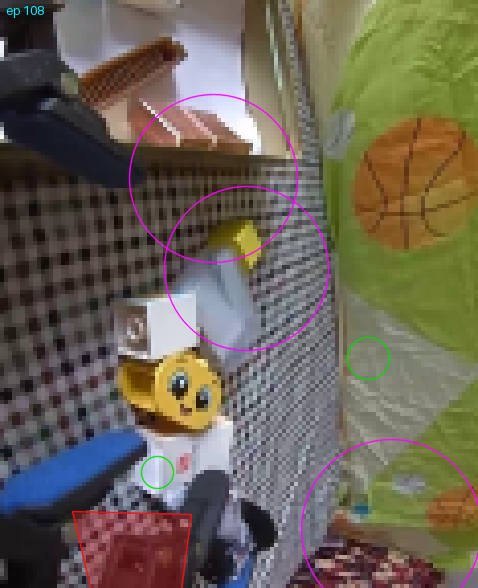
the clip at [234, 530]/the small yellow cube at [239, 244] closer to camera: the clip
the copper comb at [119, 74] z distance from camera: 156 millimeters
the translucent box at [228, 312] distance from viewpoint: 249 millimeters
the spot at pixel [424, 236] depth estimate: 362 millimeters
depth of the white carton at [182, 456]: 200 millimeters
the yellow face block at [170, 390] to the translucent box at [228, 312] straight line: 81 millimeters
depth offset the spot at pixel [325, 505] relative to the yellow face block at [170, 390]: 310 millimeters
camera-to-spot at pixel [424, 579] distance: 556 millimeters
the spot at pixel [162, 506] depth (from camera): 148 millimeters
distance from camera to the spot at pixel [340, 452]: 540 millimeters
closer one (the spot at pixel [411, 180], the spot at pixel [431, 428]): the spot at pixel [411, 180]
